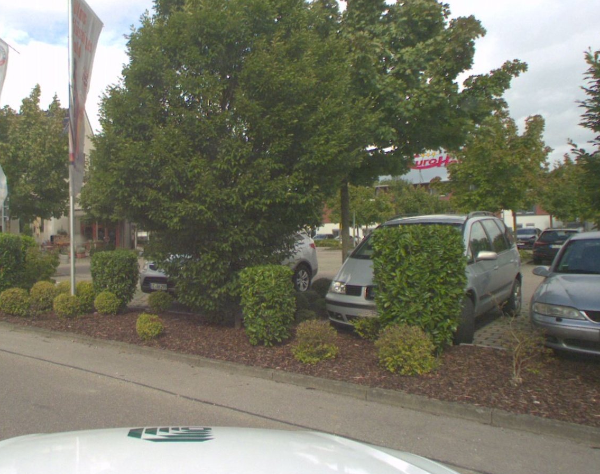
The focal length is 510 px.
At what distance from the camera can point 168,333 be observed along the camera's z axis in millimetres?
6970

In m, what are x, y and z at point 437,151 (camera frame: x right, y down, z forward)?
(2.35, -1.56, 10.47)

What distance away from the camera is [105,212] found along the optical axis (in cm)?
3178

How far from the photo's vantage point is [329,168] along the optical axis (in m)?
7.10

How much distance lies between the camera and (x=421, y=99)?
9.30m

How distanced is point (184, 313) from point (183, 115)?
4310 mm

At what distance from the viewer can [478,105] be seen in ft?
36.2

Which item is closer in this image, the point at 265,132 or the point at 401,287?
the point at 401,287

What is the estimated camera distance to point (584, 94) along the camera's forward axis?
4.95 metres

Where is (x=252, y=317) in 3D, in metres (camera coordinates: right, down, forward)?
(-0.64, 0.99, 6.46)

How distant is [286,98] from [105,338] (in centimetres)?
409

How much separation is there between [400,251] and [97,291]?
629 cm

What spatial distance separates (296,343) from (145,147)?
3.07m

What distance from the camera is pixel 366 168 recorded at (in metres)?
11.5

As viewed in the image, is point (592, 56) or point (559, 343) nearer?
point (592, 56)

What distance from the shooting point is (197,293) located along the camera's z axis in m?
6.98

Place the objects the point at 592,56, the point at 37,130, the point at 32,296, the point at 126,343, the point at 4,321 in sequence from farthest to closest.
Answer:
the point at 37,130, the point at 32,296, the point at 4,321, the point at 126,343, the point at 592,56

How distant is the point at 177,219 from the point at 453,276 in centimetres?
310

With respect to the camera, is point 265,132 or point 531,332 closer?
point 531,332

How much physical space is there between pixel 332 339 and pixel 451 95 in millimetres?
5160

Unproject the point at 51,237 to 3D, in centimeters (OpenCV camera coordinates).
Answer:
(-2105, 6, 3972)

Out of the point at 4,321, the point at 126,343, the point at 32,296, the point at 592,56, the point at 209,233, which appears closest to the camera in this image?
the point at 592,56

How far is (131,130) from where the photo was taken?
6.43 m
